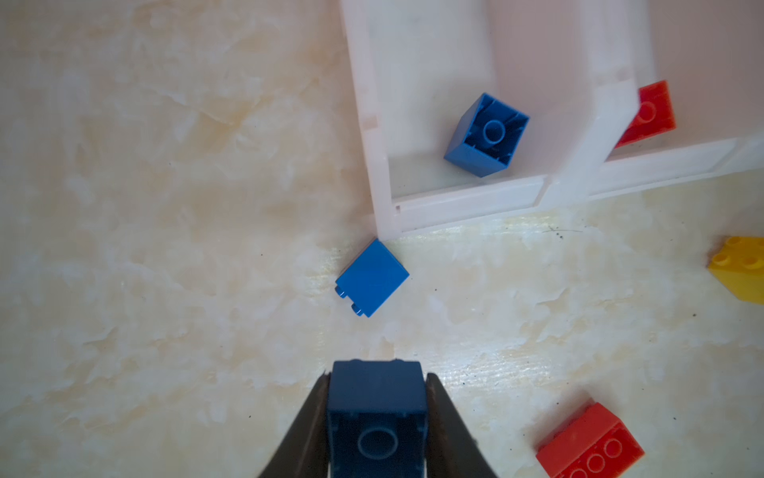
Operator: Someone ordered these by distance from the lens, farthest first: the blue lego at pixel [375, 274], then the blue plastic brick at pixel [378, 395]. Is that wrong or correct?
Robot: correct
Operator: With only the camera's flash lighting them and equally reflective surfaces, which should I tell someone will look dimmer, the blue plastic brick at pixel [378, 395] or the blue lego at pixel [375, 274]?
Robot: the blue lego
